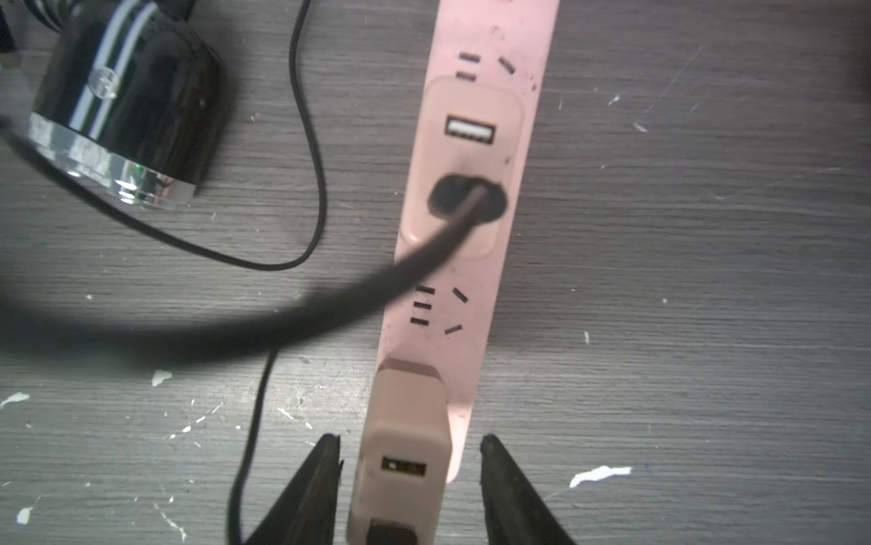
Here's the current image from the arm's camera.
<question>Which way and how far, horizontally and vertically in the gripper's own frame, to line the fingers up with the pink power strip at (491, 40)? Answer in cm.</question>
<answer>2.5cm right, then 11.0cm up.</answer>
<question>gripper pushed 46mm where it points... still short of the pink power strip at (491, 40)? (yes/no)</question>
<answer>Yes.</answer>
